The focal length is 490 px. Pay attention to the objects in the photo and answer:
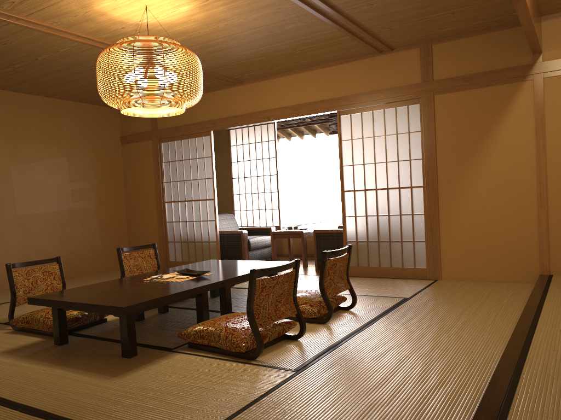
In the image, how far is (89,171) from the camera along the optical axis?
7086 millimetres

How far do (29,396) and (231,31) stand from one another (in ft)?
11.0

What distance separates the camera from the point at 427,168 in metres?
5.12

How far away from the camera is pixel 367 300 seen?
4.33 metres

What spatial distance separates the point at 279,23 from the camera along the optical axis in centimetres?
429

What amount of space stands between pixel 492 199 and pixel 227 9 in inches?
121

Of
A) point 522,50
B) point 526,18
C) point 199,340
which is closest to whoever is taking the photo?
point 199,340

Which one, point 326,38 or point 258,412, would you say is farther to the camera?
point 326,38

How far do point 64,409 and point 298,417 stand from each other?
1125 mm

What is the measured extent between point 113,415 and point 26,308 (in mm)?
3154

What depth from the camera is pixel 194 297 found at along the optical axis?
3596 millimetres

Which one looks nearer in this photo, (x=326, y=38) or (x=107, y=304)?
(x=107, y=304)

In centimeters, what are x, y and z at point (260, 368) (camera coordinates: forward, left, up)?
(273, 11, -84)

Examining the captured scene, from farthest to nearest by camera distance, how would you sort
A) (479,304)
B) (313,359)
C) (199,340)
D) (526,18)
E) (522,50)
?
(522,50) → (479,304) → (526,18) → (199,340) → (313,359)

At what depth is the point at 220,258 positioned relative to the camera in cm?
676

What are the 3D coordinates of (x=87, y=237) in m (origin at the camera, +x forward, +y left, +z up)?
(7.04, 2.79, -0.25)

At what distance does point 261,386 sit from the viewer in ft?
8.06

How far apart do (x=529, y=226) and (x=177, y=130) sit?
468cm

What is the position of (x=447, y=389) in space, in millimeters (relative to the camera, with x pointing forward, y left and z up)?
(2299, -790, -806)

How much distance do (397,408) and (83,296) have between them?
2238 mm

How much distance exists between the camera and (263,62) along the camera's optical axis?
17.9 feet

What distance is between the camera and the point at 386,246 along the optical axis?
7.86m
